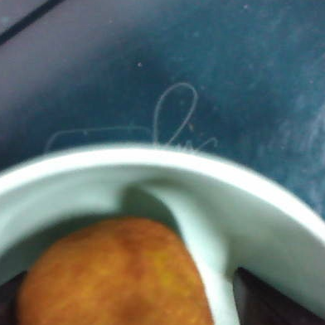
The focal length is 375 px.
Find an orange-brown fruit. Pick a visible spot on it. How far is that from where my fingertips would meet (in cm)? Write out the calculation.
Where the fingertips would meet: pixel (137, 280), depth ≈ 12.3 cm
Orange-brown fruit: pixel (119, 307), depth ≈ 8.7 cm
Forward = object depth - fingertip depth = 8.7 - 12.3 = -3.6 cm
Right of the fingertips ≈ -0.4 cm
Down from the fingertips ≈ -0.3 cm
Total distance = √(forward² + right² + down²) = √((-3.6)² + (-0.4)² + (-0.3)²) = 3.6 cm
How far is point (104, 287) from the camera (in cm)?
9.0
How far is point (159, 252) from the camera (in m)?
0.099
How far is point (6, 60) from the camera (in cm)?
13.6
